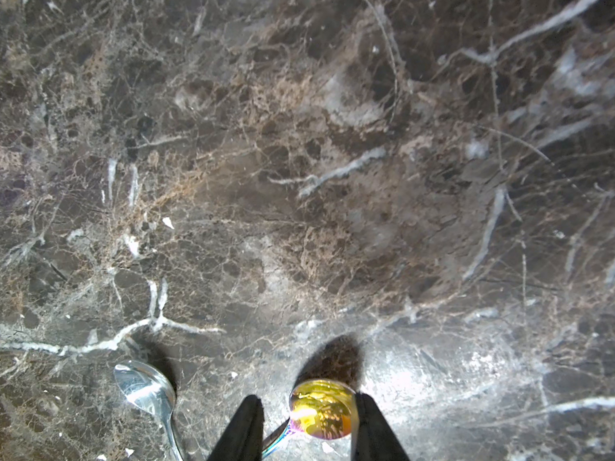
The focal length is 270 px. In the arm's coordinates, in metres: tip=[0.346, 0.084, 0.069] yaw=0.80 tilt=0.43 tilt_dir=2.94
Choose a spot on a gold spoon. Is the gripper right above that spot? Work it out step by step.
Gold spoon: at (321, 413)
Where the gripper would land: (330, 336)
Error right in the picture ~ -0.003 m
Error up in the picture ~ -0.035 m
Picture right, in the arm's axes = (cos(yaw), sin(yaw)) = (cos(0.80), sin(0.80)) = (0.697, 0.717)
Picture up, in the arm's axes = (-sin(yaw), cos(yaw)) = (-0.717, 0.697)
Move = error right * picture right + error up * picture up = -0.003 * (0.697, 0.717) + (-0.035) * (-0.717, 0.697) = (0.023, -0.027) m
Target = tip + move = (0.346, 0.084) + (0.023, -0.027) = (0.369, 0.057) m
Distance to move = sqrt(0.023**2 + (-0.027)**2) = 0.035 m
Lined up (within 0.02 m)? 0.035 >= 0.02, so no
